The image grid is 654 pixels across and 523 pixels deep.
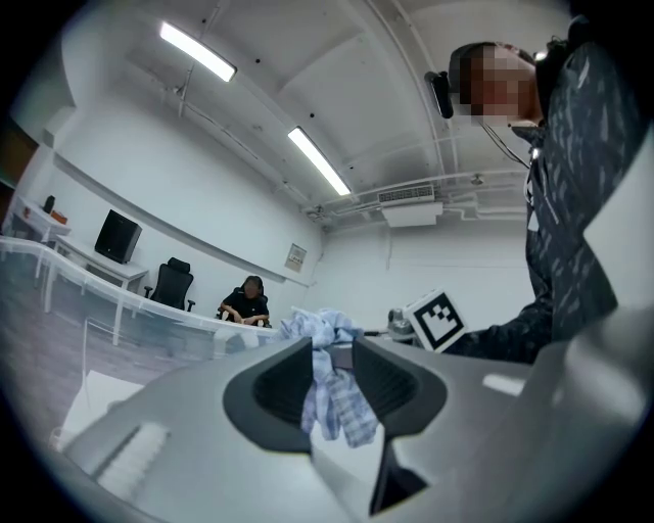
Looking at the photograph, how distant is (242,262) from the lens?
2.56 metres

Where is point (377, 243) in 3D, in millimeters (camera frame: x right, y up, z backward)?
(965, 353, -3064)

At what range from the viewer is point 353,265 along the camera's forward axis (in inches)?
125.26

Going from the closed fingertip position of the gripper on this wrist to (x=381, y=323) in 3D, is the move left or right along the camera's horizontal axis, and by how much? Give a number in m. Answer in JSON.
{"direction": "right", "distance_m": 0.845}

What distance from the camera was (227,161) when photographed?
211.7 centimetres

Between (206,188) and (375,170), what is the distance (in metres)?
2.78

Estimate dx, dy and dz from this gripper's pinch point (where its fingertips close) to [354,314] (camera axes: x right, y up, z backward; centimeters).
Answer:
(42.8, -92.4, -261.8)

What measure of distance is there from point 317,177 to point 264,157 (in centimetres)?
102.4

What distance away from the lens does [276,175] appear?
244.9 centimetres

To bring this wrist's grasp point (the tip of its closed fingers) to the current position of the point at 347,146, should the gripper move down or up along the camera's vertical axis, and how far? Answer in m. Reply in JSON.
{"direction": "up", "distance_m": 1.825}

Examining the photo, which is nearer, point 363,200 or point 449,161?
point 449,161

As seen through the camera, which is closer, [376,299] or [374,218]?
[376,299]

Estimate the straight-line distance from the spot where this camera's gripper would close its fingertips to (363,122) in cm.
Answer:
249.0

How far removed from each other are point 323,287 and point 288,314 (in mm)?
985

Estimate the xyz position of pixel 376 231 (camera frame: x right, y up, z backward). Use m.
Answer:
(0.987, 0.632, -3.189)

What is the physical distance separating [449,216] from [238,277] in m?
3.98

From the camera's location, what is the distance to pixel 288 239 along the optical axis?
3.20 metres

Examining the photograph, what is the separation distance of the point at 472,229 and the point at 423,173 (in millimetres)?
1265

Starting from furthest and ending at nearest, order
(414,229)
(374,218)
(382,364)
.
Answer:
1. (374,218)
2. (414,229)
3. (382,364)

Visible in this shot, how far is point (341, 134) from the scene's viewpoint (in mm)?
1881

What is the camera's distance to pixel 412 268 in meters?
2.48

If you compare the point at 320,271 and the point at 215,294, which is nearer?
the point at 215,294

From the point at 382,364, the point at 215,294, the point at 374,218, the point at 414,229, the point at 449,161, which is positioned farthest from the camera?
the point at 374,218

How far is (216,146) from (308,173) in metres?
1.73

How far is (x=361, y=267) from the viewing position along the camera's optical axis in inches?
120.46

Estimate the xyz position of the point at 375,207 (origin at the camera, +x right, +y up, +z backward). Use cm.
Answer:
(85.8, 100.9, -278.4)

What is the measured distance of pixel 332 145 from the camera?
2096 mm
